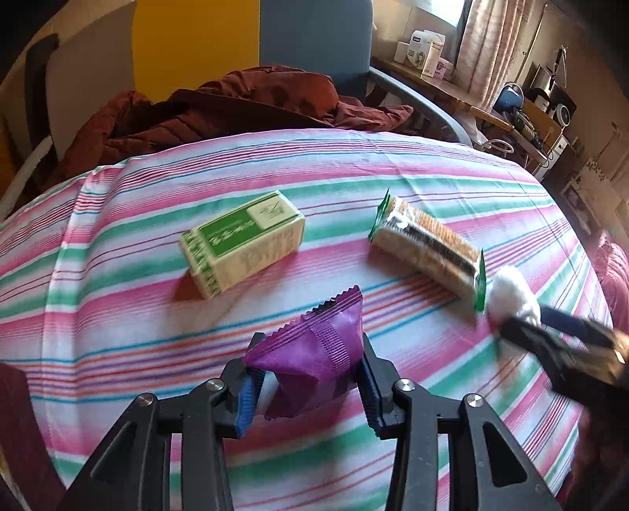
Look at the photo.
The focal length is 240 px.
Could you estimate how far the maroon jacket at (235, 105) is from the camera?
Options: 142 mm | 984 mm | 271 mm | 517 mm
271 mm
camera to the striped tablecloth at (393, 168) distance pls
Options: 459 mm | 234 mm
234 mm
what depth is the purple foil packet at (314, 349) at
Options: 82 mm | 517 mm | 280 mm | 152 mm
82 mm
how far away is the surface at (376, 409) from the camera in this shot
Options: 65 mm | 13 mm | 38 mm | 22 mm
65 mm
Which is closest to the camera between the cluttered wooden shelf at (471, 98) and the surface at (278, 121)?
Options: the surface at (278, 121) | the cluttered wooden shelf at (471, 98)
the surface at (278, 121)
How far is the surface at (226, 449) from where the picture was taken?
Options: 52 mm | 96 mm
96 mm
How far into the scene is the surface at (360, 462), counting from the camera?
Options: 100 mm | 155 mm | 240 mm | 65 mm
100 mm
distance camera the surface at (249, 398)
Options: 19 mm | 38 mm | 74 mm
74 mm
